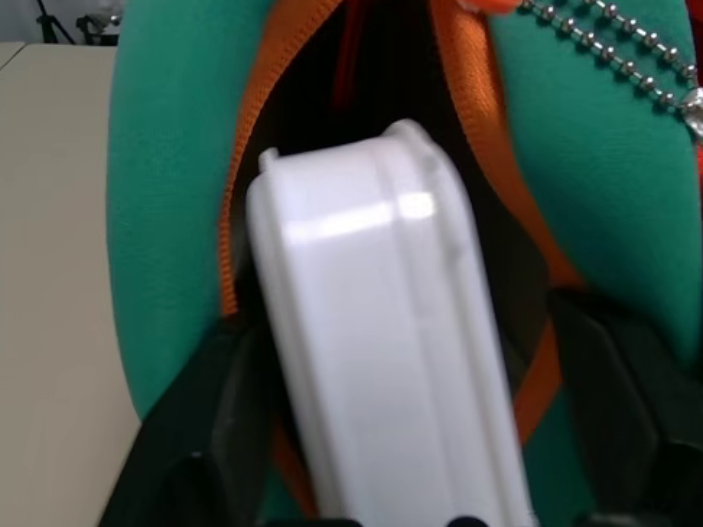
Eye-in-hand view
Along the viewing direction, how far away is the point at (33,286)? Depth: 35.3 centimeters.
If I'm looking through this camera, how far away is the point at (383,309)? It's about 10.4 centimeters away.
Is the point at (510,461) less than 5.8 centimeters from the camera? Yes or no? No
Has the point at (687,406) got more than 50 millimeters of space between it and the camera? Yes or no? Yes
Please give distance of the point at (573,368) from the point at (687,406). Close to 2.4 centimeters.
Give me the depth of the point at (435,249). Roughly 10.5 centimeters.
